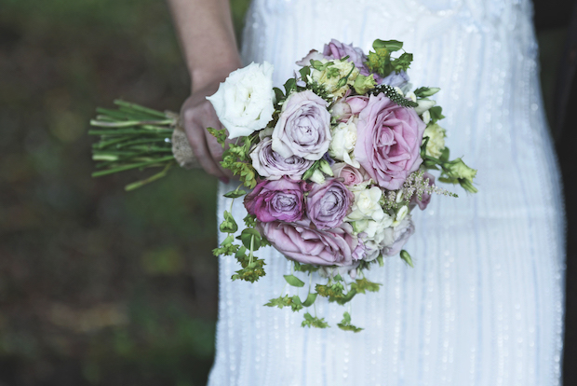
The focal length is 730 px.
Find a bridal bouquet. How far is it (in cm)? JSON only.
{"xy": [320, 165], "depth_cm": 61.4}
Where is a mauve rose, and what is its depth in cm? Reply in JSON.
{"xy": [313, 242], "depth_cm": 62.7}
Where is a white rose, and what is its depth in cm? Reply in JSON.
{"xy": [246, 100], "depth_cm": 60.5}
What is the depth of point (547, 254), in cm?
85.4
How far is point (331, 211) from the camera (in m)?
0.601
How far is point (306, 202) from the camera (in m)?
0.612
